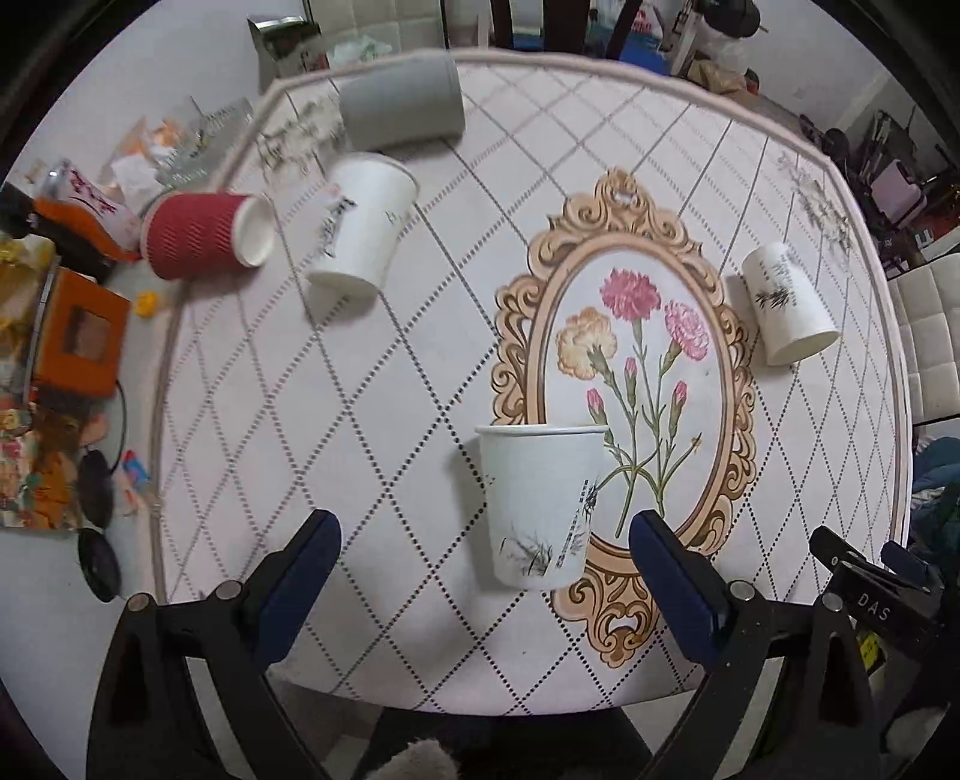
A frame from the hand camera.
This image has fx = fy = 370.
In a photo editor, should I drag the white mug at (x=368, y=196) left or right to bring it horizontally closer to the white paper cup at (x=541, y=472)?
right

From the camera, which is not to the left of the other, the white paper cup or the white mug?
the white paper cup

